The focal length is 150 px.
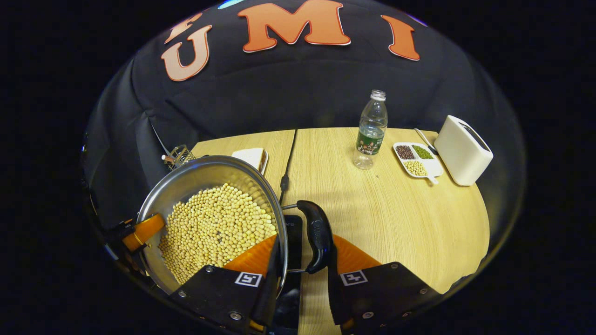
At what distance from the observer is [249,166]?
17.6 cm

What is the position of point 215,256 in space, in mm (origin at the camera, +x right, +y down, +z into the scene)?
(-109, 116, 166)

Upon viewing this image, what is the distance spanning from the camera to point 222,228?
0.640 ft

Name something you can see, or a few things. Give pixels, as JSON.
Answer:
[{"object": "clear plastic water bottle", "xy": [370, 130]}, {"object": "white toaster", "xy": [463, 150]}, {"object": "black glass induction cooktop", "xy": [292, 232]}]

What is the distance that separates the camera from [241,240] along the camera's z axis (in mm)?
179

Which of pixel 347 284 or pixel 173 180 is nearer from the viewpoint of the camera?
pixel 347 284

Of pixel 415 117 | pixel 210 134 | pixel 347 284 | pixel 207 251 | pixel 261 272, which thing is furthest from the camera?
pixel 210 134

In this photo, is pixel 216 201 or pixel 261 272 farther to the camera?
pixel 216 201

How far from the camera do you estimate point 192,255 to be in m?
0.166

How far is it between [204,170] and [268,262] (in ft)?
0.673

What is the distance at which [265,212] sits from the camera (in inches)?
7.82

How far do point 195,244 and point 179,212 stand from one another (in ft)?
0.283

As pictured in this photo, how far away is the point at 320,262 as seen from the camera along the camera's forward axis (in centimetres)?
10.5

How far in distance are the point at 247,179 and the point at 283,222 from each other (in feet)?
0.330

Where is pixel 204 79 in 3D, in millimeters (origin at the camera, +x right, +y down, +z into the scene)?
(-419, -536, 455)

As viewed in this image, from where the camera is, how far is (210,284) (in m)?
0.053

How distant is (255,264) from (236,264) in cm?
1.3

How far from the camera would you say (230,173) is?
0.713ft
